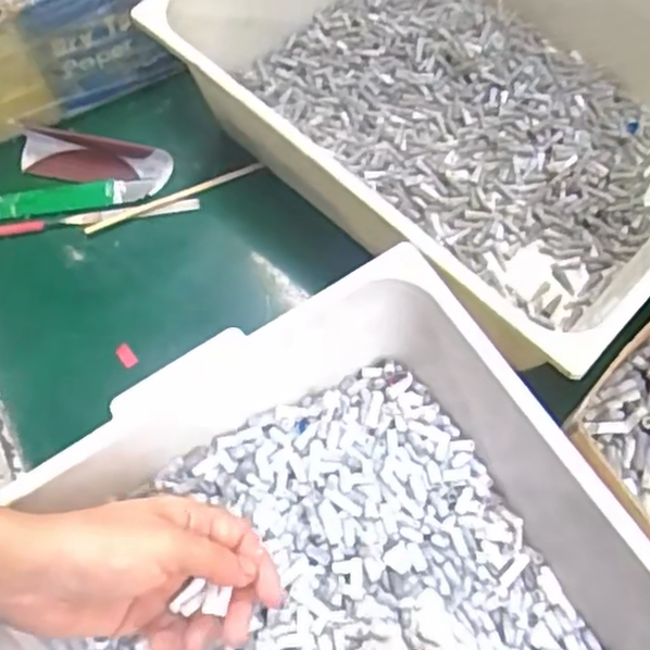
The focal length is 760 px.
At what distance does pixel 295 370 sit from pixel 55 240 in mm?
234

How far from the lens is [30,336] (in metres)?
0.535

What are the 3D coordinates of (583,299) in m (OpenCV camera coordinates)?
(0.176, -0.018, 0.514)

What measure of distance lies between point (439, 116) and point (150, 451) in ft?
1.075

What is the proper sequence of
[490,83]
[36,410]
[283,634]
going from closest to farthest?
[283,634], [36,410], [490,83]

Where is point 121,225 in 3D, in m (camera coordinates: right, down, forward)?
(-0.151, -0.074, 0.564)

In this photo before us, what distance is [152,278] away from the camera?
1.785 feet

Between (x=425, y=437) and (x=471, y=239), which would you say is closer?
(x=425, y=437)

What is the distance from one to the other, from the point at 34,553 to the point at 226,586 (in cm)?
9.5

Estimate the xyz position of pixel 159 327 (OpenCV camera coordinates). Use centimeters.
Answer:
(-11.6, 0.1, 53.4)

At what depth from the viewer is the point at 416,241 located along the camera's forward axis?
0.416 meters

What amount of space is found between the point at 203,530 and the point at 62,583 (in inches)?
2.70

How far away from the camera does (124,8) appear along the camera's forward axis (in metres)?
0.530

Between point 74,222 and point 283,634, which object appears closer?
point 283,634

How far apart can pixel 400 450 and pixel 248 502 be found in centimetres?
9.6

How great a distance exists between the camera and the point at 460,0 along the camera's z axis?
0.605 m

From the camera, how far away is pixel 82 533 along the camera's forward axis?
33.9 cm

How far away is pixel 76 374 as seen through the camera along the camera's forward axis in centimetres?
52.3

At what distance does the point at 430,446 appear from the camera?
46.2 cm

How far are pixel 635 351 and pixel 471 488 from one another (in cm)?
12.6

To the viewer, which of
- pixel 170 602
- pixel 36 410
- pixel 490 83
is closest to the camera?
pixel 170 602

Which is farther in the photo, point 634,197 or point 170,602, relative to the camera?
point 634,197

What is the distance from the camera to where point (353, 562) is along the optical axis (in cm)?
44.9
